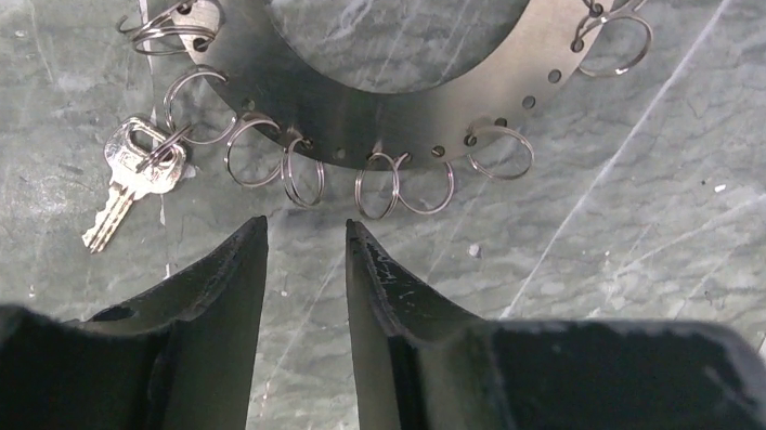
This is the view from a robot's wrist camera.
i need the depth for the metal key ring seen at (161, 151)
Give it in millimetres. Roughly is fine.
153 mm
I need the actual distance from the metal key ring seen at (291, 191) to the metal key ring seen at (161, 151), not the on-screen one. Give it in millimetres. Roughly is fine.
45 mm
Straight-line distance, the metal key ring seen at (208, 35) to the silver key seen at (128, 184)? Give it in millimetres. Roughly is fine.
58 mm
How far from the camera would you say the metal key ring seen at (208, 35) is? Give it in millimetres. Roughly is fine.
140 mm
